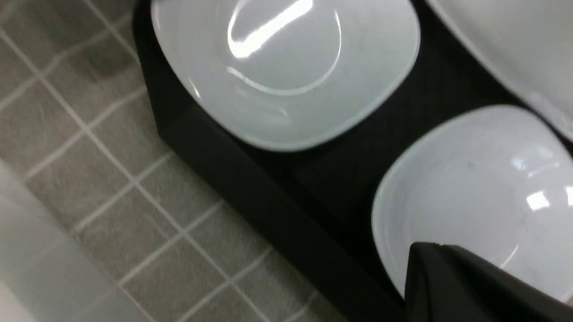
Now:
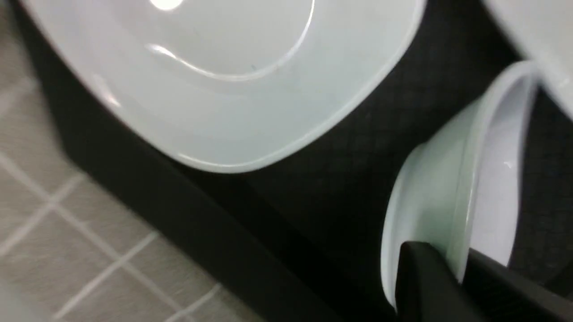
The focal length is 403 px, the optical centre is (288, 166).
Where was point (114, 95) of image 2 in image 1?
[202, 91]
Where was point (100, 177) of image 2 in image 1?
[184, 155]
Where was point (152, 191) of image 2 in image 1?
[223, 167]
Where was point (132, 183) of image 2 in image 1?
[208, 160]
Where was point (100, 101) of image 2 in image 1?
[191, 96]
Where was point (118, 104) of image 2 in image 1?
[204, 98]
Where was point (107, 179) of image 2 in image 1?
[190, 157]
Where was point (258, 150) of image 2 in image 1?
[305, 136]
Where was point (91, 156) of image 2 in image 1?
[180, 138]
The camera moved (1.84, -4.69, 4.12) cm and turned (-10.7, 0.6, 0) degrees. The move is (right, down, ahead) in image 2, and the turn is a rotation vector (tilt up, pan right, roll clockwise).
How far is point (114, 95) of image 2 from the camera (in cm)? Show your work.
In image 1: (202, 91)
Lens distortion: small
Without the rotation = (202, 91) rotated by (10.7, -0.6, 0) degrees = (193, 9)
Disparity in y = 9 - 95 = -86 px
Pixels from centre = 9 - 166 = -157 px
Depth = (focal length * move down - pixels from centre * move ahead) / disparity = (403 * (-4.69) - (-157) * 4.12) / (-86) = (-1890.07 - (-646.84)) / (-86) = -1243.23 / (-86) = 14.5 cm
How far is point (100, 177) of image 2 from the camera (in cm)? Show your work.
In image 1: (184, 155)
Lens distortion: small
Without the rotation = (184, 155) rotated by (10.7, -0.6, 0) degrees = (177, 78)
Disparity in y = 78 - 177 = -99 px
Pixels from centre = 78 - 166 = -88 px
Depth = (focal length * move down - pixels from centre * move ahead) / disparity = (403 * (-4.69) - (-88) * 4.12) / (-99) = (-1890.07 - (-362.56)) / (-99) = -1527.51 / (-99) = 15.4 cm
